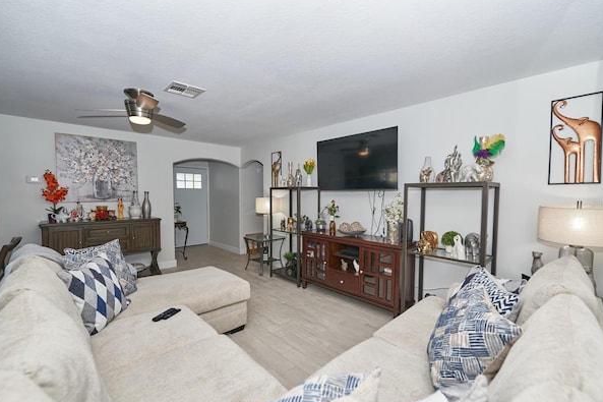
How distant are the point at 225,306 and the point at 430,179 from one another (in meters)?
2.56

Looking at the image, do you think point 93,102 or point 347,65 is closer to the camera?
point 347,65

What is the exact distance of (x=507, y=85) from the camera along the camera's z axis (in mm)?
2508

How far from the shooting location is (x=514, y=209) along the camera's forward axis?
2.51m

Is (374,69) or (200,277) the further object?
(200,277)

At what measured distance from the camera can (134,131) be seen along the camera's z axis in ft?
15.0

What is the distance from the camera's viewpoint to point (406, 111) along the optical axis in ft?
10.6

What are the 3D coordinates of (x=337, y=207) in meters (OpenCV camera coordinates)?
(0.54, 0.09, 4.06)

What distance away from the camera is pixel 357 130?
3750mm

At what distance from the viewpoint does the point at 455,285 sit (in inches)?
79.9

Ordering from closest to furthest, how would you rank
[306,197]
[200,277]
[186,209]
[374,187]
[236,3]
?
[236,3], [200,277], [374,187], [306,197], [186,209]

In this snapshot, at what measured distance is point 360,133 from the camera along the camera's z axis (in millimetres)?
3589

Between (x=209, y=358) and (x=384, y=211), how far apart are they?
2.52 metres

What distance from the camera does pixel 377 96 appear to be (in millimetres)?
2860

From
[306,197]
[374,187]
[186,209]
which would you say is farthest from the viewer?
[186,209]

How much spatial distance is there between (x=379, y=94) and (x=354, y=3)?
4.69 ft

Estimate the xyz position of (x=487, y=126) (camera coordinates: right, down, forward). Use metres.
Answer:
(1.84, -0.73, 2.64)

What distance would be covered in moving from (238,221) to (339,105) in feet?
13.2

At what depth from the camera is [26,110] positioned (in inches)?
135

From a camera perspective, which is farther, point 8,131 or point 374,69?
point 8,131

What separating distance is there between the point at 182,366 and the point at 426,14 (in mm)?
2377

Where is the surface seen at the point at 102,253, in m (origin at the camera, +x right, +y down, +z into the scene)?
(-1.66, 0.44, 2.26)

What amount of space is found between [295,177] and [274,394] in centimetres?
357
